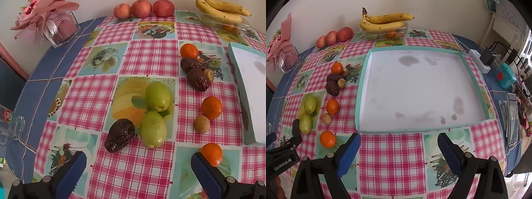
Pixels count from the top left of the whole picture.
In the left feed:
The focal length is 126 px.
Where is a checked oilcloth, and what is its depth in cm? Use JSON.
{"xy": [146, 176], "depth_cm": 17.1}
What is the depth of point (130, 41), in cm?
30.1
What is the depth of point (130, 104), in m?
0.227
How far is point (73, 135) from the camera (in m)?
0.224
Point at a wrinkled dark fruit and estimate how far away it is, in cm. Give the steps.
Pixel: (119, 135)
Opposite edges: (110, 126), (127, 144)
Span in the image = sqrt((127 - 110)^2 + (144 - 126)^2) = 25 px
True span ≈ 3.6 cm
Depth = focal length * true span / span in the image = 126 * 3.6 / 25 = 18.1 cm
